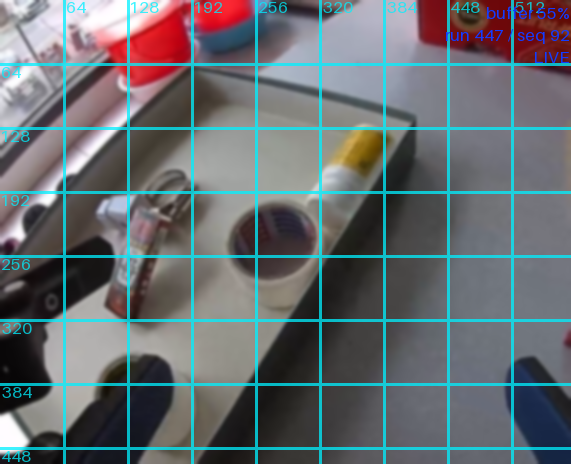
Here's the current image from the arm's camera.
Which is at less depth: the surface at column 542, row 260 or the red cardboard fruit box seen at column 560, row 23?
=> The surface at column 542, row 260 is nearer.
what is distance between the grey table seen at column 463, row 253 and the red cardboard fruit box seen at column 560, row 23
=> About 23 centimetres.
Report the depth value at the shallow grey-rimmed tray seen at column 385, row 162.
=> Looks like 21 centimetres.
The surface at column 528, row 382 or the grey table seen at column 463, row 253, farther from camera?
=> That's the grey table seen at column 463, row 253.
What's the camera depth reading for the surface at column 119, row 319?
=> The camera is 23 centimetres from the surface at column 119, row 319.
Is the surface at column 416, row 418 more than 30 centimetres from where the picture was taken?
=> No
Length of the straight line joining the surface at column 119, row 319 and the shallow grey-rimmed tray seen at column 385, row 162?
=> About 19 centimetres, straight-line.
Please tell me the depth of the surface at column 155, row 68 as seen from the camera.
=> 123 centimetres, roughly.
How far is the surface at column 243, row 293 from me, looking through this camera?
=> About 23 centimetres.
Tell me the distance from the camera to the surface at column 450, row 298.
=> Close to 20 centimetres.
